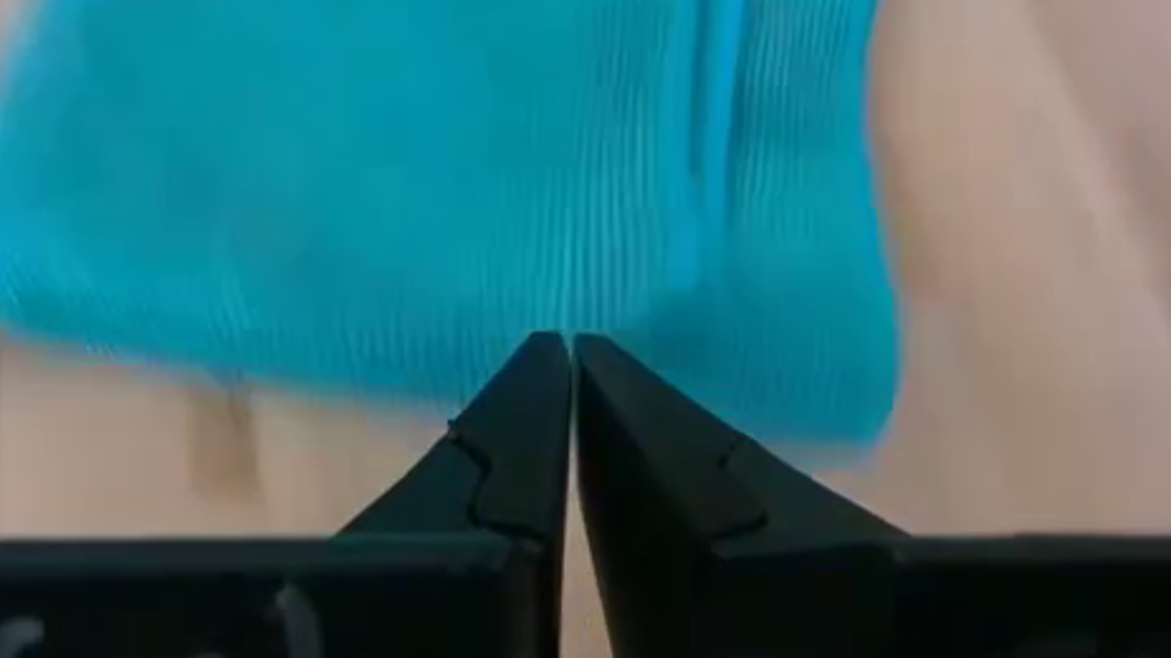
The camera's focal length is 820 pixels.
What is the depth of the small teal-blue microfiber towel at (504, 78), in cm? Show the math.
Real size ≈ 16.5 cm
Edge pixels: (17, 30), (862, 114)
Size in pixels = √((862 - 17)² + (114 - 30)²) = 849 px
Depth = focal length · real size / size in pixels = 820 · 16.5 / 849 = 15.9 cm
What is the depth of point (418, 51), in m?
0.16
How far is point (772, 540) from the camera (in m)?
0.06
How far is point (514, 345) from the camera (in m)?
0.14
